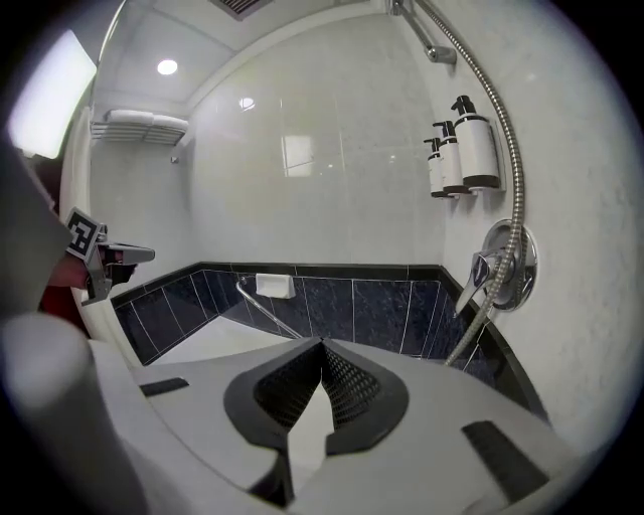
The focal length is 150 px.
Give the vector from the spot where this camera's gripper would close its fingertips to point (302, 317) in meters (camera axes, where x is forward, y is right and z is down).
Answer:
(0.667, -0.106, 0.243)

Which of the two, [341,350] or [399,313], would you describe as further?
[399,313]

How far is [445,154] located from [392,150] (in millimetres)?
238

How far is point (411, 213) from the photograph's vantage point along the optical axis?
0.46 m

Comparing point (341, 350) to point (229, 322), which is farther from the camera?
point (229, 322)

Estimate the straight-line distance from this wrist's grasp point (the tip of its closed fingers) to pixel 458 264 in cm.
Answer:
45.4

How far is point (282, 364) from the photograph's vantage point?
73 mm

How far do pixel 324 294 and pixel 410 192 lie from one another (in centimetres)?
52.7

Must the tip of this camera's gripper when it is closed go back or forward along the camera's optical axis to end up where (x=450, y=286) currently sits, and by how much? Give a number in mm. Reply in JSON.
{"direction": "forward", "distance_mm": 274}

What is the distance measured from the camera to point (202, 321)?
99.7 centimetres

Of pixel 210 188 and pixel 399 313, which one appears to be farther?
pixel 210 188

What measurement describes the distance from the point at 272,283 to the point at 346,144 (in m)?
0.69

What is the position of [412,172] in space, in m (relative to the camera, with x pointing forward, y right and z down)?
(0.412, 0.288, -0.290)

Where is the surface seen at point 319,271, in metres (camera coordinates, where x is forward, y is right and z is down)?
(0.644, -0.018, 0.041)

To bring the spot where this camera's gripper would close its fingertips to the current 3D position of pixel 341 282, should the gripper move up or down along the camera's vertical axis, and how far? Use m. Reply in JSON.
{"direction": "down", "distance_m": 0.033}

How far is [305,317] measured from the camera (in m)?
0.77

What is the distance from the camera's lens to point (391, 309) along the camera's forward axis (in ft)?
1.93

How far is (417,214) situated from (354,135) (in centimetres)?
34.8

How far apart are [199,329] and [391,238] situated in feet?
4.79

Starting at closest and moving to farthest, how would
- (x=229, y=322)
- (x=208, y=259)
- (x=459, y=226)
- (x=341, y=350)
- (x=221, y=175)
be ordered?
1. (x=341, y=350)
2. (x=459, y=226)
3. (x=221, y=175)
4. (x=208, y=259)
5. (x=229, y=322)

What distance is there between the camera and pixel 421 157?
0.39m

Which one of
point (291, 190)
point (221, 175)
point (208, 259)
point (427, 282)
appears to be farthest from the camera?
point (208, 259)

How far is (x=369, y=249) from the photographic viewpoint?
544mm

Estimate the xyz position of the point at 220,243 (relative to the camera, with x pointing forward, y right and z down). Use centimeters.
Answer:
(84.1, -64.2, -11.0)

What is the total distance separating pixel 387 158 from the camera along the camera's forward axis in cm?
42.4

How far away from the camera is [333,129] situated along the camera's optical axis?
1.465ft

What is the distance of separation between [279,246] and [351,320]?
477mm
